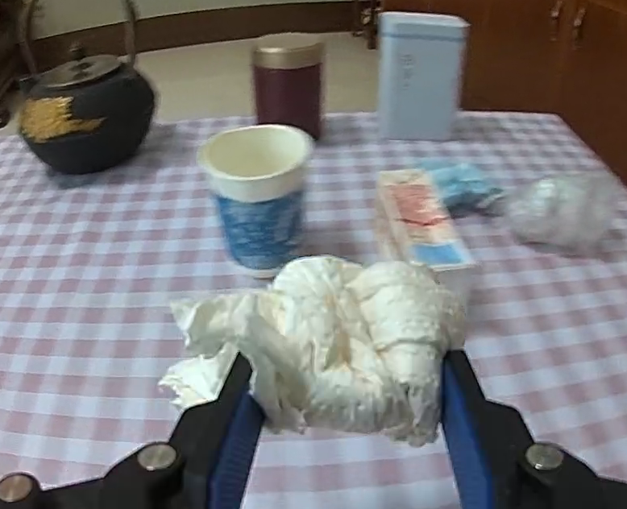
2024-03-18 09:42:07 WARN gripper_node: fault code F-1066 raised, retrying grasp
**Hey, which is nearer the camera, the small carton at 422,221 or the point at 39,22? Answer in a sentence.**
Looking at the small carton at 422,221 and the point at 39,22, what sits nearer the lens is the small carton at 422,221.

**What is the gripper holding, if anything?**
It is holding a crumpled, off-white piece of tissue or cloth.

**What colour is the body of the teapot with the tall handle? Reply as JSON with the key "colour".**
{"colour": "black"}

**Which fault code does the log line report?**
Fault code F-1066

**Depth to the paper cup at 255,196, please. Answer in a sentence.**
The camera is separated from the paper cup at 255,196 by 27.9 centimetres.

**Quick one: depth of the point at 211,96? Answer in a sentence.**
Along the camera's viewing axis, the point at 211,96 is 179.8 centimetres out.

**The black iron kettle at 84,120 is how far from the crumpled white tissue at 346,341? Answer in a sentence.**
The estimated distance from the black iron kettle at 84,120 to the crumpled white tissue at 346,341 is 38.0 centimetres.

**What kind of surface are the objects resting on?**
They are on a table covered with a checked cloth.

